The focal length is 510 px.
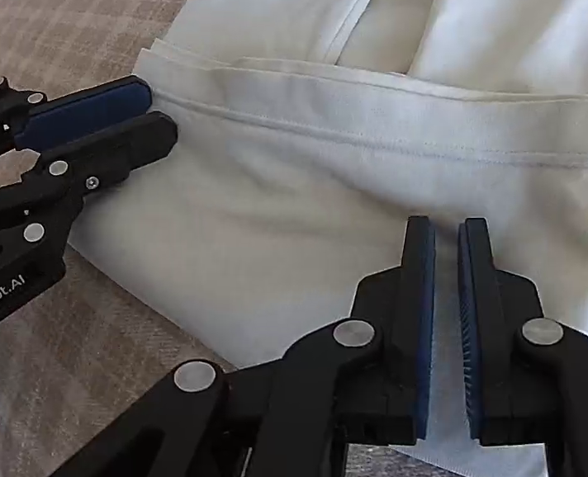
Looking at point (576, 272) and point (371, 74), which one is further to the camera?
point (371, 74)

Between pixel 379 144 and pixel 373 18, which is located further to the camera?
pixel 373 18

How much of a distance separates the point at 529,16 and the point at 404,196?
0.067 m

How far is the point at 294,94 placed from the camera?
0.483 ft

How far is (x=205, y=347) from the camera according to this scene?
16.3 cm

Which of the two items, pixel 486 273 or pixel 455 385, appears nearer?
pixel 486 273

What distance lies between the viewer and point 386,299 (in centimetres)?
9.5

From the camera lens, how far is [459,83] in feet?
0.429

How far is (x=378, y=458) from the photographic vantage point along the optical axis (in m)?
0.125

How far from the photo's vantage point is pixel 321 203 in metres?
0.145

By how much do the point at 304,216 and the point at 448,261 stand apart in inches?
1.77

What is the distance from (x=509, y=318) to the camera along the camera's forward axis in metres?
0.084

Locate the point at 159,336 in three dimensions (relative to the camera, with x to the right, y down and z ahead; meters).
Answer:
(-0.048, 0.035, 0.172)

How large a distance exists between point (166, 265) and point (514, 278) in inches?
4.40

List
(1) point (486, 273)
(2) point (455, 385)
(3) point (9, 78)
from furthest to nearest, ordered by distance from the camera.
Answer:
(3) point (9, 78)
(2) point (455, 385)
(1) point (486, 273)

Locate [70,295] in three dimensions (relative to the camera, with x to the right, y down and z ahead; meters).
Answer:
(-0.095, 0.029, 0.201)

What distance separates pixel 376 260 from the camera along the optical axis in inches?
5.23

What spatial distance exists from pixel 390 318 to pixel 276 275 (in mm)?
61

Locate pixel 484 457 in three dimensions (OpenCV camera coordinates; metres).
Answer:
(0.040, 0.054, 0.108)

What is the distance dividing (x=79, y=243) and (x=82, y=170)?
0.044 m

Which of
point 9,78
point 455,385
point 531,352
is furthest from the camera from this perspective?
point 9,78

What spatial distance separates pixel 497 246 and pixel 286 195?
64mm

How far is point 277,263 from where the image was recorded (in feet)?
0.484
